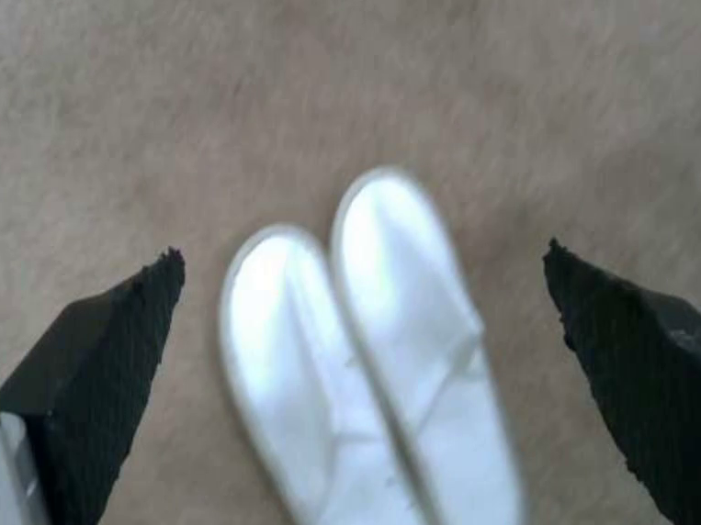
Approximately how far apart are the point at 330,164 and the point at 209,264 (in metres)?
0.122

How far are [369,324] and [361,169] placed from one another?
109 mm

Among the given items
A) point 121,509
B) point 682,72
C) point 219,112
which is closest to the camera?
point 121,509

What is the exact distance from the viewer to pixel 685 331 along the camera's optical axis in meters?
0.085

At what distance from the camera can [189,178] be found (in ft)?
1.200

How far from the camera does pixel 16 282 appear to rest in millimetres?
329

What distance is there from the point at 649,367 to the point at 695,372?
10mm

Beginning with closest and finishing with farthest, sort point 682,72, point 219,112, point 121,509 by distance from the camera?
1. point 121,509
2. point 219,112
3. point 682,72

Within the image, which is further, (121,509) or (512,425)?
(512,425)

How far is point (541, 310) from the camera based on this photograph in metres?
0.419

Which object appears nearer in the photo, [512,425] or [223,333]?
[223,333]

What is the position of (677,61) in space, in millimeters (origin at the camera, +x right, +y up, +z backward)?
(344, 159, -486)

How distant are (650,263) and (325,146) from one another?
330mm

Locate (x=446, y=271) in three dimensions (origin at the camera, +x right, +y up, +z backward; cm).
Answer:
(7.4, -0.5, -35.1)

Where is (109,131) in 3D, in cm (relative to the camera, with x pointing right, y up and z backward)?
(-19.7, 8.1, -35.6)

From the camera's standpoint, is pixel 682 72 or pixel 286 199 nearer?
pixel 286 199

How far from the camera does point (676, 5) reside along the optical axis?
495mm

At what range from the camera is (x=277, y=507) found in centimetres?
35.0

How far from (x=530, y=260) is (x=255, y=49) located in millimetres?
288

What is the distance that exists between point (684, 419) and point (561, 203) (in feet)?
1.273

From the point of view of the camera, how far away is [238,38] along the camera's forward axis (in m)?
0.389

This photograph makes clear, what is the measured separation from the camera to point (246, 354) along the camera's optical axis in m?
0.337

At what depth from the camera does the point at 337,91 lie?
0.402 metres
